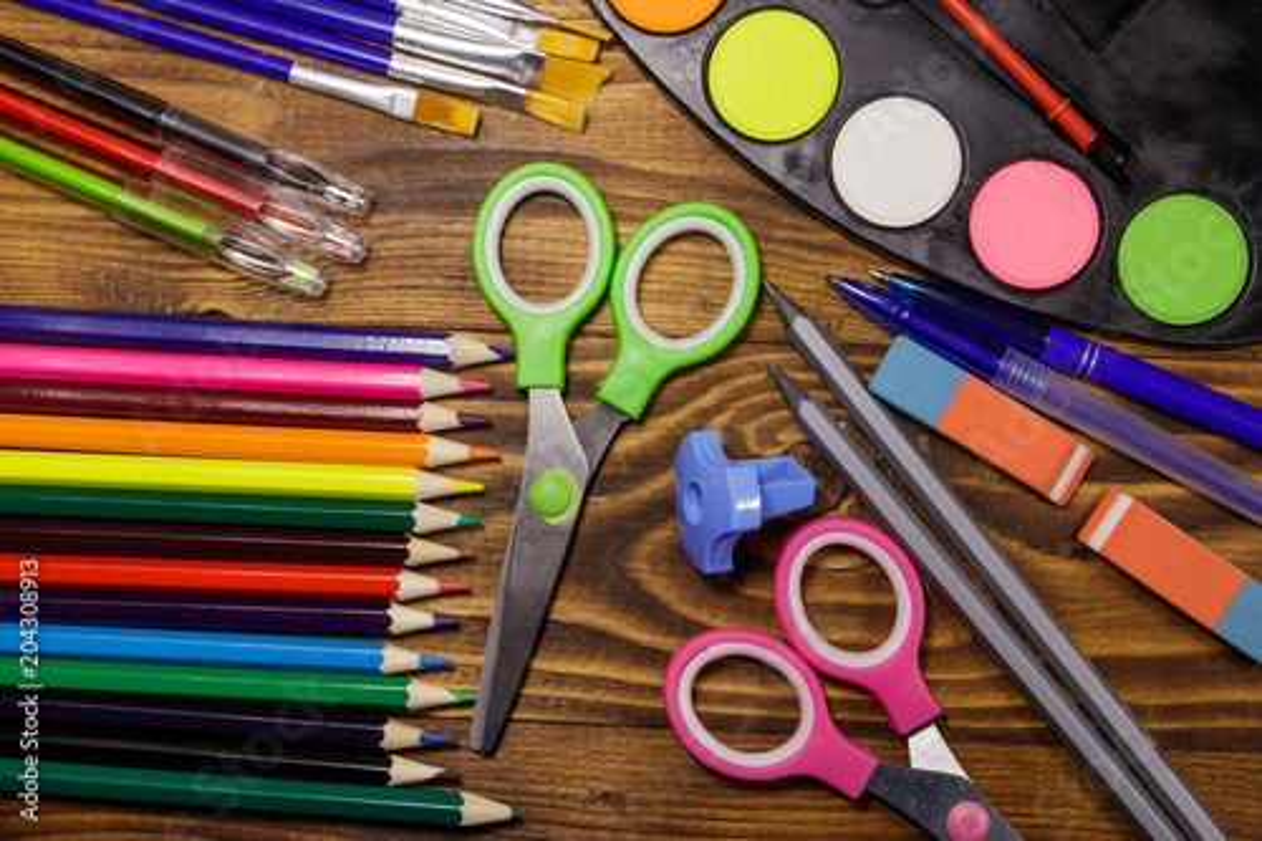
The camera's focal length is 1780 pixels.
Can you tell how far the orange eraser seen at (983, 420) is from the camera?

0.39 m

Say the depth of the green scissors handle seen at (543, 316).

0.39 m

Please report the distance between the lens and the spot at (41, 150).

0.40 m

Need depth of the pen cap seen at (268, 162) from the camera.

0.40 m

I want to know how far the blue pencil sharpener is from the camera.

0.37 m

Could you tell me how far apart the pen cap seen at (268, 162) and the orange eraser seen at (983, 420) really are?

0.17 m

